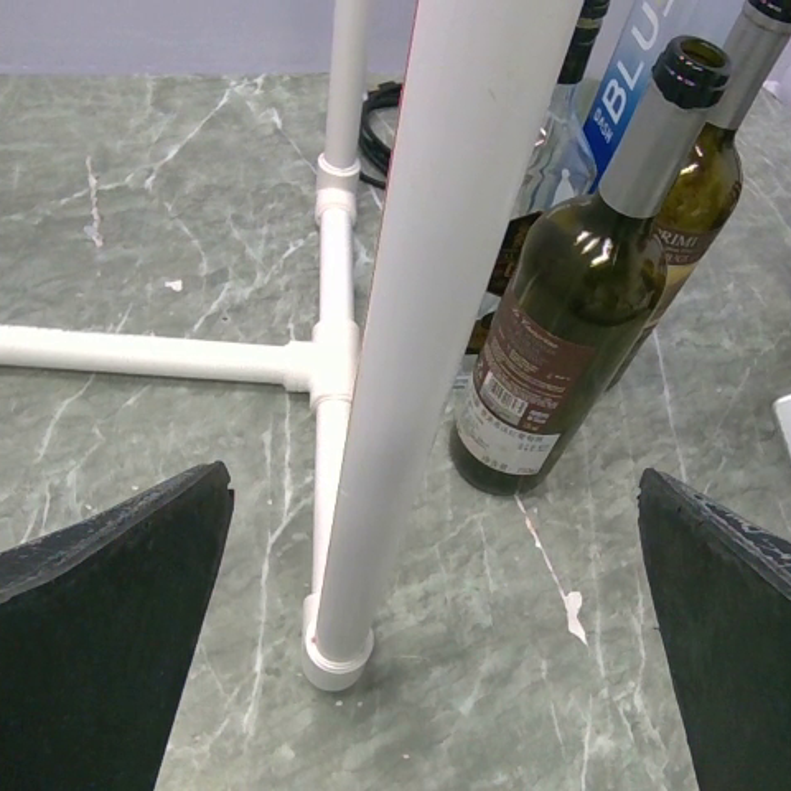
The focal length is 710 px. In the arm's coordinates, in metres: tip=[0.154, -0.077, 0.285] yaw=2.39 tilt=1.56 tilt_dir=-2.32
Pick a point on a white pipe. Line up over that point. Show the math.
White pipe: pixel (490, 42)
Spot straight below the gripper: (320, 760)
Error right in the picture ~ -0.009 m, after correcting for the viewing angle (in raw pixels, the point is right of the landing spot)
Error up in the picture ~ 0.029 m
Picture right, in the arm's axes = (cos(yaw), sin(yaw)) = (cos(2.39), sin(2.39)) = (-0.731, 0.683)
Picture up, in the arm's axes = (-sin(yaw), cos(yaw)) = (-0.683, -0.731)
Move = error right * picture right + error up * picture up = -0.009 * (-0.731, 0.683) + 0.029 * (-0.683, -0.731) = (-0.013, -0.027) m
Goal = tip + move = (0.154, -0.077) + (-0.013, -0.027) = (0.141, -0.104) m
Length of the move = sqrt((-0.013)**2 + (-0.027)**2) = 0.030 m
Lined up before moving (within 0.02 m)? 0.030 >= 0.02, so no
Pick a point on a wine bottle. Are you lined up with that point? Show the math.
Wine bottle: pixel (582, 295)
Spot straight below the gripper: (320, 760)
Error right in the picture ~ 0.083 m
Error up in the picture ~ 0.165 m
Picture right, in the arm's axes = (cos(yaw), sin(yaw)) = (cos(2.39), sin(2.39)) = (-0.731, 0.683)
Picture up, in the arm's axes = (-sin(yaw), cos(yaw)) = (-0.683, -0.731)
Move = error right * picture right + error up * picture up = 0.083 * (-0.731, 0.683) + 0.165 * (-0.683, -0.731) = (-0.173, -0.064) m
Goal = tip + move = (0.154, -0.077) + (-0.173, -0.064) = (-0.019, -0.141) m
Length of the move = sqrt((-0.173)**2 + (-0.064)**2) = 0.184 m
Lined up (within 0.02 m)? 0.184 >= 0.02, so no
